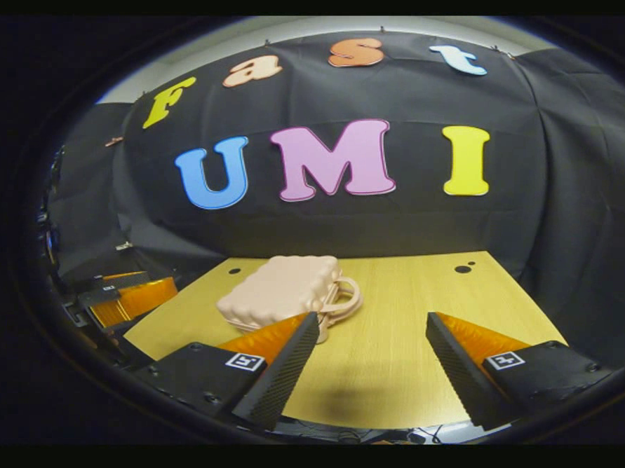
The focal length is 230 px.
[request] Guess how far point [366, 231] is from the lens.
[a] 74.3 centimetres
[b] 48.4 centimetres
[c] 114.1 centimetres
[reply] [a] 74.3 centimetres
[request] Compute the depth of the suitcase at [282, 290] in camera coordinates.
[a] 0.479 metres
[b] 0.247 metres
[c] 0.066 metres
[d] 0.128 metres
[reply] [a] 0.479 metres
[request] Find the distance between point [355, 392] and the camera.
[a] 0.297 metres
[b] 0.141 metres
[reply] [a] 0.297 metres
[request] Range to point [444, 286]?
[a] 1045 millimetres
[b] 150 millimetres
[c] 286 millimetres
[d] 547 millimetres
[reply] [d] 547 millimetres
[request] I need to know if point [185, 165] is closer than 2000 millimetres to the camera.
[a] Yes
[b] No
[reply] [a] Yes
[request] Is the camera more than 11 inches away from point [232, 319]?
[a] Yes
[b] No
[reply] [a] Yes
